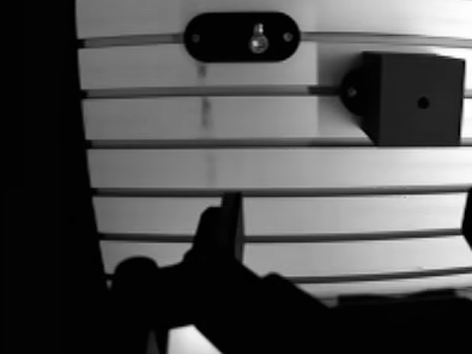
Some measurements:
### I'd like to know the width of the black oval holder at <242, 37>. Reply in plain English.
Width-wise, the black oval holder at <242, 37> comes in at 4.5 cm.

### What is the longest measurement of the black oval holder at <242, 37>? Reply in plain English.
Measured along its longest side, the black oval holder at <242, 37> is about 10.5 cm.

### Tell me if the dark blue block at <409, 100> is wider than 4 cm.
Yep.

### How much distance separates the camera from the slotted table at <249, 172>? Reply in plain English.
In camera coordinates, the slotted table at <249, 172> has a depth of 44.5 cm.

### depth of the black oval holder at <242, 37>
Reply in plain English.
Relative to the camera, the black oval holder at <242, 37> sits at a depth of 40.1 cm.

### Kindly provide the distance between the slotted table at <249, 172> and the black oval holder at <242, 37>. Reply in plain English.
Straight-line distance, the slotted table at <249, 172> to the black oval holder at <242, 37>: 12.9 cm.

